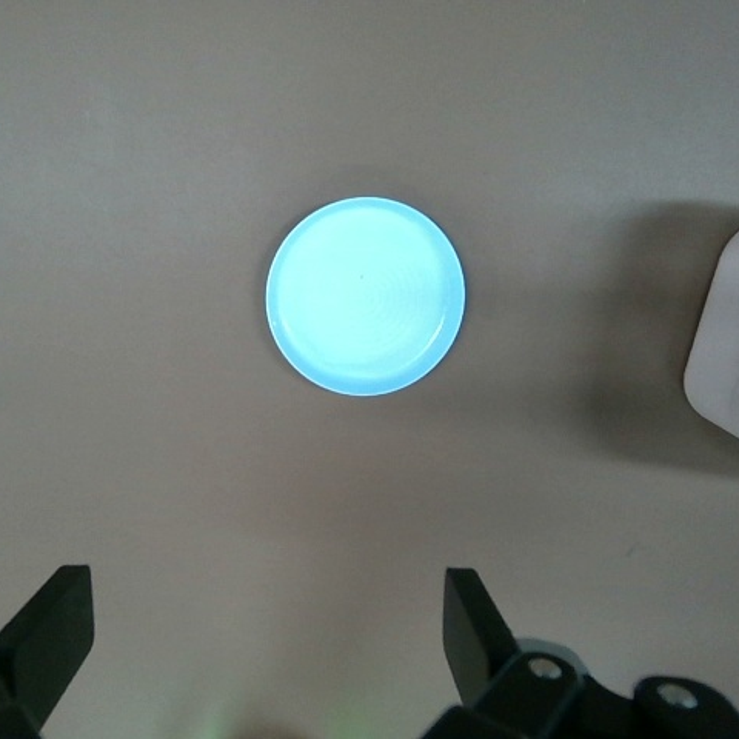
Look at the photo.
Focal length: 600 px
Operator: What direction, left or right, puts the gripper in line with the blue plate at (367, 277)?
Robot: Right.
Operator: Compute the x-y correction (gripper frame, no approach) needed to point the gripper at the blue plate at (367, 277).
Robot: Right: 6.8 centimetres / up: 12.0 centimetres.
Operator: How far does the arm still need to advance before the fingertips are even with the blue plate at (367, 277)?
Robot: 41.4 centimetres.
